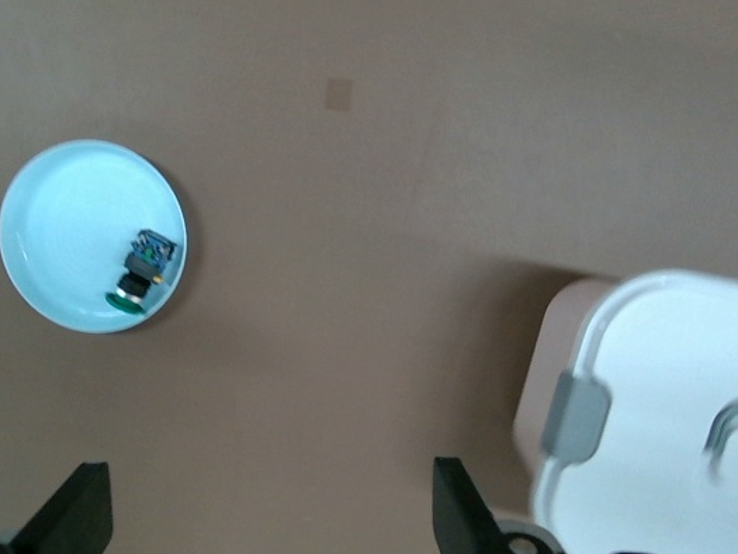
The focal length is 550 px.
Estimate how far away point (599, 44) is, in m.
0.500
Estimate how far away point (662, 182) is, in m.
0.512
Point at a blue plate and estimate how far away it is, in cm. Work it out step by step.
Position in the image: (66, 215)
Edge pixels: (23, 167), (161, 305)
Size in pixels = √((161 − 23)² + (305 − 167)²) = 195 px
Actual size ≈ 18.7 cm
Distance = focal length × actual size ÷ size in pixels = 550 × 18.7 ÷ 195 = 52.7 cm
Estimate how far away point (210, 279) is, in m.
0.542
